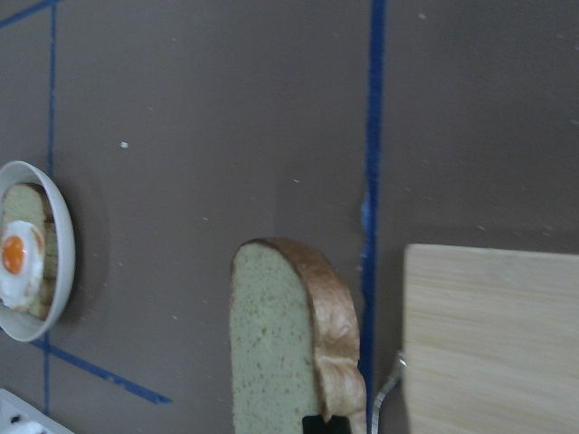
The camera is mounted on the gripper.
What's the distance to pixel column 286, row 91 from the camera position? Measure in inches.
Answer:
11.7 in
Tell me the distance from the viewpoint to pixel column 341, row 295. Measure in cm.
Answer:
15.6 cm
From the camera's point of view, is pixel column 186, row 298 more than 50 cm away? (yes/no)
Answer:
no
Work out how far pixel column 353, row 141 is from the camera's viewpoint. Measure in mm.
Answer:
269 mm
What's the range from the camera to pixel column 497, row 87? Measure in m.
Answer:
0.223 m
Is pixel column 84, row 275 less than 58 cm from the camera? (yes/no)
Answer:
yes
